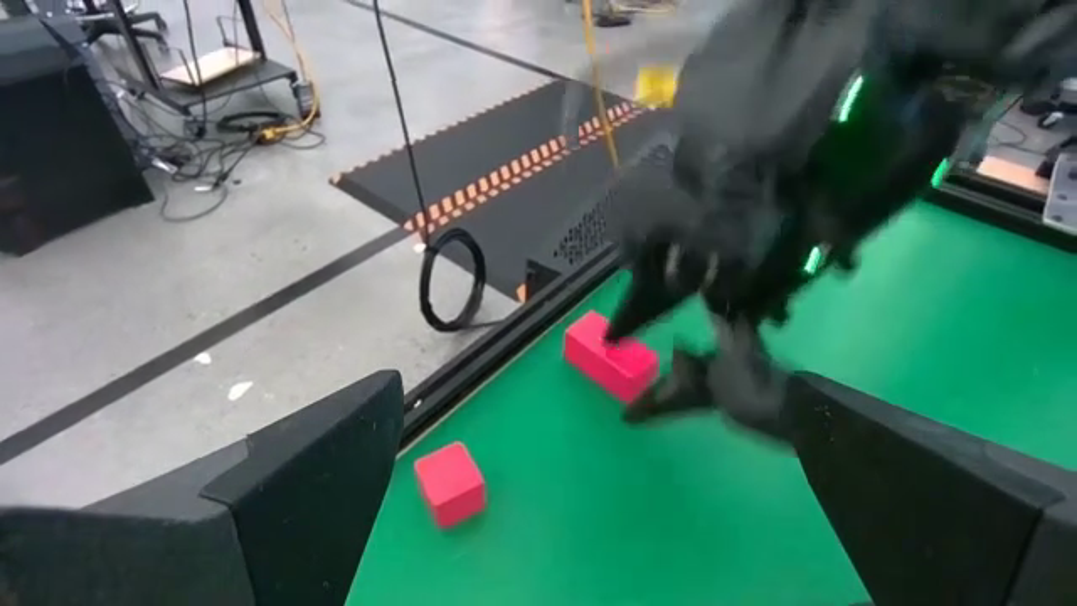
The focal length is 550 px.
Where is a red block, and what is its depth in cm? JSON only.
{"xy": [446, 470], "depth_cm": 30.3}
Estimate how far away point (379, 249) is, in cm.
184.7
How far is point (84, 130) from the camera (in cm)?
180.2
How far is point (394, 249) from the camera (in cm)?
184.7
